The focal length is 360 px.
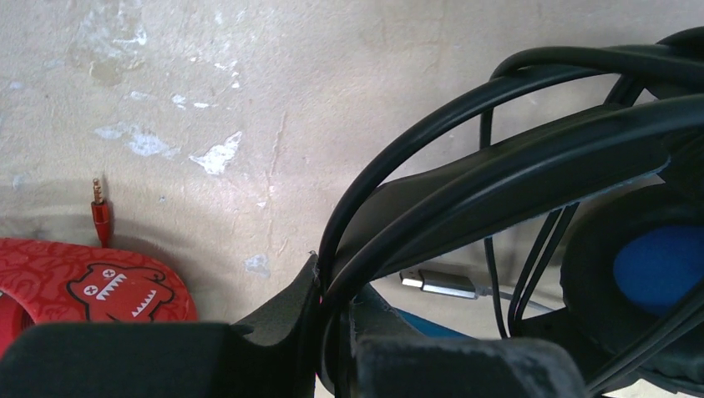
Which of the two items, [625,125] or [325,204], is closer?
[625,125]

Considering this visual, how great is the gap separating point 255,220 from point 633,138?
177 mm

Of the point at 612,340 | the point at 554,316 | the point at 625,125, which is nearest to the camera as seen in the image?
the point at 625,125

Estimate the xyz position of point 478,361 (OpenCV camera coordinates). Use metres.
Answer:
(0.012, 0.015, 0.033)

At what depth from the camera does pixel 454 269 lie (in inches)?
8.85

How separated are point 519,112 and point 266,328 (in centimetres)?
16.7

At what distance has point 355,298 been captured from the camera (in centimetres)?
10.2

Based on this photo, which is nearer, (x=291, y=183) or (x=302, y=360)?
(x=302, y=360)

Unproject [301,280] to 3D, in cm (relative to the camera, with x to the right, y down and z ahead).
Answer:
(-1.7, 2.6, 11.6)

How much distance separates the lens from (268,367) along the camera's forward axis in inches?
2.05

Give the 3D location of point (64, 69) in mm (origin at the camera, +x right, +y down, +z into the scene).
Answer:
(-137, -61, 171)

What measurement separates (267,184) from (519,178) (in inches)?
5.70

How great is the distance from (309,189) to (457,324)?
0.140 meters

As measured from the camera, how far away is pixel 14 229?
0.676 feet

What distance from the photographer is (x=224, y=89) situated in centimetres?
17.7

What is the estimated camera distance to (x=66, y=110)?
0.179 meters

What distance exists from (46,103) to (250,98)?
0.329 feet

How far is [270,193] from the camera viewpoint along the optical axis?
0.658 feet

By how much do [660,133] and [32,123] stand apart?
25.2cm

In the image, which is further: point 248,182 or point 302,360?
point 248,182

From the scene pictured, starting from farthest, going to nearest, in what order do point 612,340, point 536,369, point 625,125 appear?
point 612,340 > point 625,125 > point 536,369

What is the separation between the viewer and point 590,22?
0.167m

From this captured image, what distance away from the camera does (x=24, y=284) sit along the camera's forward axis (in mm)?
153
